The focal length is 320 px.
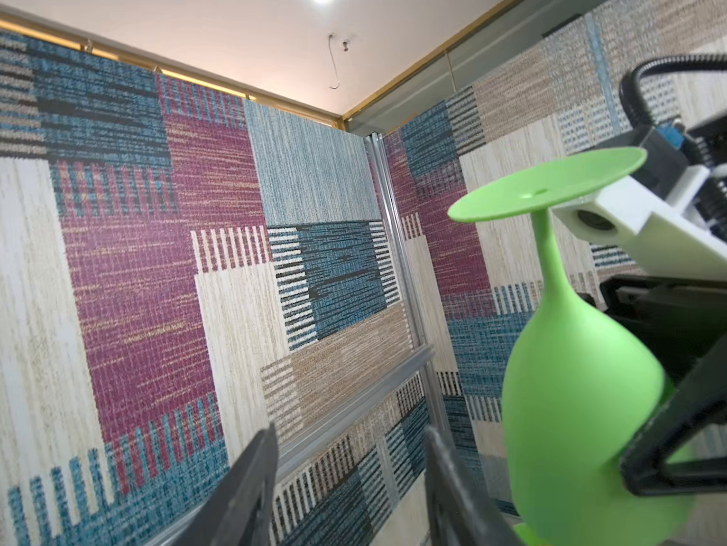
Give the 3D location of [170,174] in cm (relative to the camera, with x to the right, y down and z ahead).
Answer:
(-27.5, -13.1, 43.7)

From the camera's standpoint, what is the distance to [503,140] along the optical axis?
701 mm

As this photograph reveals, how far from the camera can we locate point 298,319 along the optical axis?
0.589m

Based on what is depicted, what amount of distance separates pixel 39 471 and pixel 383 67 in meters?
2.816

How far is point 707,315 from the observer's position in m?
0.154

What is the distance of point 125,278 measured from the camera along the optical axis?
0.380 m

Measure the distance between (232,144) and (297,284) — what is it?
0.252 m

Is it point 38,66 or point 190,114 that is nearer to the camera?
point 38,66

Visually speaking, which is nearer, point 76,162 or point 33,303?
point 33,303

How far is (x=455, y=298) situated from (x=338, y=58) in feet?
6.939

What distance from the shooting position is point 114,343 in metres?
0.364

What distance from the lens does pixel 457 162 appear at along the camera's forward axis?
0.771 meters

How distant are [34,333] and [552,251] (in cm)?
45.9

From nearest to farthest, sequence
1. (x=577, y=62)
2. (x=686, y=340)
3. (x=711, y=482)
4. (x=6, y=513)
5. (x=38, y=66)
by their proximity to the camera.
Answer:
1. (x=711, y=482)
2. (x=686, y=340)
3. (x=6, y=513)
4. (x=38, y=66)
5. (x=577, y=62)

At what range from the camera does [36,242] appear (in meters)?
0.321

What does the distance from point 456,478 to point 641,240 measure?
171mm

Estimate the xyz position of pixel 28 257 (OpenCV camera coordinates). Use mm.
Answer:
(-349, -15, 315)

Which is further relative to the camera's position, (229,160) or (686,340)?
(229,160)

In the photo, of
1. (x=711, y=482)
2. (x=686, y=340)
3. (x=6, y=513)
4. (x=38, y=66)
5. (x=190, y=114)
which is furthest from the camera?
(x=190, y=114)

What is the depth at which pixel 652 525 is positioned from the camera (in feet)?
0.477

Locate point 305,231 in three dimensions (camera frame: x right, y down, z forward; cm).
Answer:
(-12.0, -7.9, 63.2)

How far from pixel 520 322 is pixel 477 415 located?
266 mm

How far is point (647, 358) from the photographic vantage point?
0.496 feet
